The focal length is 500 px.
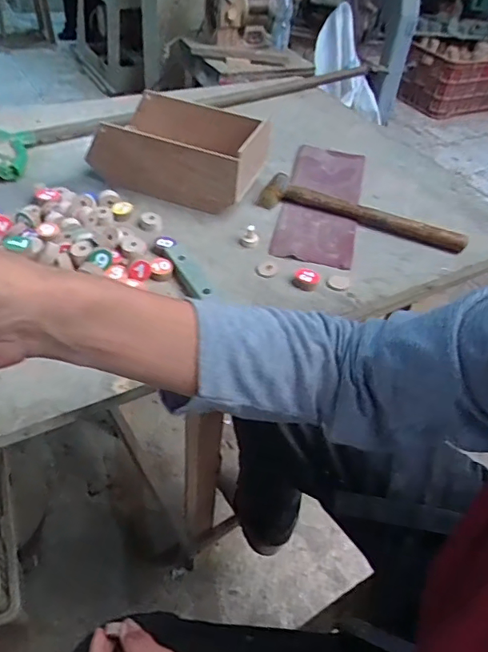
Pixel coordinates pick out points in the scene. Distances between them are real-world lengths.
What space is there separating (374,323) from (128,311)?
0.183 meters

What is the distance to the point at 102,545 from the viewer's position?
109.1 centimetres

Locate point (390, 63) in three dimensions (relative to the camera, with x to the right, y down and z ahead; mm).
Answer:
(608, -1091, 2082)

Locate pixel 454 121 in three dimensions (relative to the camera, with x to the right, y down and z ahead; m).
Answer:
(1.041, -1.009, 2.469)

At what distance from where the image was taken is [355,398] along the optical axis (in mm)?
360

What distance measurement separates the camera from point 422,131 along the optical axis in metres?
2.378

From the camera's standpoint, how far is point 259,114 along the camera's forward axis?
0.906m

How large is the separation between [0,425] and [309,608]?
863 millimetres

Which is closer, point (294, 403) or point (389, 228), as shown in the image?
point (294, 403)

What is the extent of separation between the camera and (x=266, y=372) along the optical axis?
35.2 cm

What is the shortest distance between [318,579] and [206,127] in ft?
3.035

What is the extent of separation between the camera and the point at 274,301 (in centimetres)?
54.1

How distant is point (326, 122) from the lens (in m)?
0.875

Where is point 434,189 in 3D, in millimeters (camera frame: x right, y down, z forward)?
(280, -200, 734)

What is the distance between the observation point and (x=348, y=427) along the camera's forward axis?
0.373 m

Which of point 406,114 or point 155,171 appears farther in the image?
point 406,114

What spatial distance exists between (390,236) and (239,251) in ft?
0.651

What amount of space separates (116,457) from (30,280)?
3.465 feet

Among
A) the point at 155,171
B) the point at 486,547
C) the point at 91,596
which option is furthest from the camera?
the point at 91,596

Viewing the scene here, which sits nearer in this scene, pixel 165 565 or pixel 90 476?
pixel 165 565

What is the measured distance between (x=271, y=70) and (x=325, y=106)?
109.7 centimetres

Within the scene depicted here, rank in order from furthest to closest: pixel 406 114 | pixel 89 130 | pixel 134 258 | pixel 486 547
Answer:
pixel 406 114, pixel 89 130, pixel 134 258, pixel 486 547

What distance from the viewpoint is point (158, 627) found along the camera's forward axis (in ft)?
1.697
